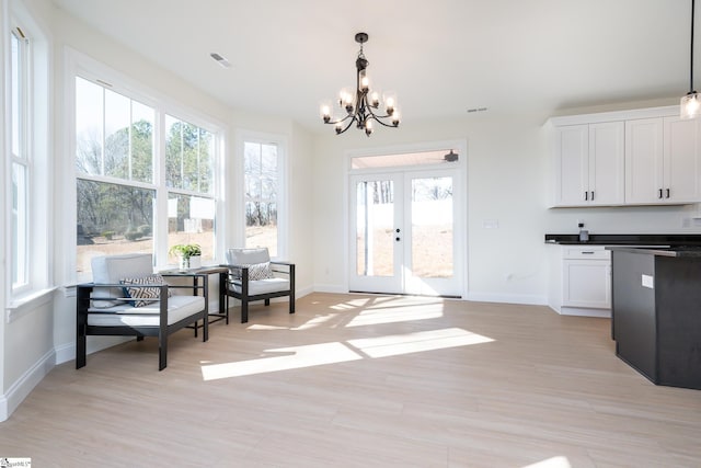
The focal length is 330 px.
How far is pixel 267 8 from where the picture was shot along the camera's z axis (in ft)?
8.69

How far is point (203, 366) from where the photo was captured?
267 cm

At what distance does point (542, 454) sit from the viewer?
5.27 ft

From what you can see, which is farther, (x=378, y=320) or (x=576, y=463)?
(x=378, y=320)

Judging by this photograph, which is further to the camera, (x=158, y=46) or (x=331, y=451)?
(x=158, y=46)

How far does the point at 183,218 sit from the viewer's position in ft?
13.3

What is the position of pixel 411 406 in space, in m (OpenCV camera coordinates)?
(0.38, 1.06, 2.07)

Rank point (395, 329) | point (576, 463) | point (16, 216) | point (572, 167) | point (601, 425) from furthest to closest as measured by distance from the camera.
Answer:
point (572, 167) → point (395, 329) → point (16, 216) → point (601, 425) → point (576, 463)

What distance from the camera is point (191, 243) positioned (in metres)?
4.11

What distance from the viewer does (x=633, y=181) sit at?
423cm

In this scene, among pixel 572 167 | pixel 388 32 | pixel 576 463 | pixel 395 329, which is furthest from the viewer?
pixel 572 167

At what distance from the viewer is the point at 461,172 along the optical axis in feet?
17.2

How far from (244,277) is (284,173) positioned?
1.96 m

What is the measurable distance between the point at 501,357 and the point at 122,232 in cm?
372

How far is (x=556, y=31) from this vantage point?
290 centimetres

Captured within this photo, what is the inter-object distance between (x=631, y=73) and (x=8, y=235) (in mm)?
5661

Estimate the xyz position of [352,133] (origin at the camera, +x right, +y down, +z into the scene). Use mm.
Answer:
(28, -1731, 5754)

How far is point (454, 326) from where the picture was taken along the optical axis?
3.80 m

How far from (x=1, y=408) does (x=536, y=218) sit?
5724 millimetres

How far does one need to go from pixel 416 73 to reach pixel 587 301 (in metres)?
3.50

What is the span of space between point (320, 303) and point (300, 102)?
288 cm

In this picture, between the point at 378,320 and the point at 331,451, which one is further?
the point at 378,320

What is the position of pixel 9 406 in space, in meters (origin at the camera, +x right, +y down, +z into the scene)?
(-2.00, 1.01, 1.96)
